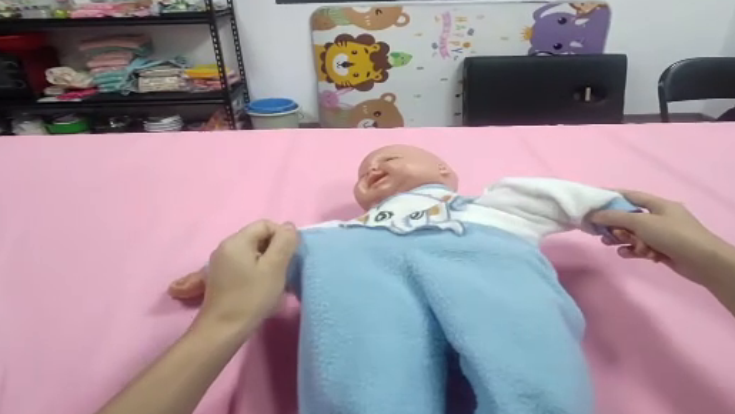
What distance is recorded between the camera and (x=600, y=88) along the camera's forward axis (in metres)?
2.40

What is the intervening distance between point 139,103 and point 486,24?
1875mm

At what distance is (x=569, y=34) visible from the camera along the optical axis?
2.22 meters

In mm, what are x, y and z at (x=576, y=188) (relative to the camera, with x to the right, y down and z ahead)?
(200, -25, 440)

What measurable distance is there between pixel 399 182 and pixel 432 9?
2003mm

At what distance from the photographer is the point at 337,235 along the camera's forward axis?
0.39 meters

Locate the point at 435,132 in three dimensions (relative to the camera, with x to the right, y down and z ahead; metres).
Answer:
(0.135, -0.194, 0.874)

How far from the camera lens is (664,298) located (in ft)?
1.48

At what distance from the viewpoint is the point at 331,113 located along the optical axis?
2395 millimetres

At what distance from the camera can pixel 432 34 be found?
209.9cm

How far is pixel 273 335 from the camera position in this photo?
404mm

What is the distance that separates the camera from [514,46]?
219.9 centimetres

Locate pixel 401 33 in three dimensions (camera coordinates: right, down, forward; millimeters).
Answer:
(169, -1126, 2057)

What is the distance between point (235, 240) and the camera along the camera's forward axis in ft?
1.17

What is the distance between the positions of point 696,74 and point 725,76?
0.09 metres

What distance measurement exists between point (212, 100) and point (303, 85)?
469 millimetres
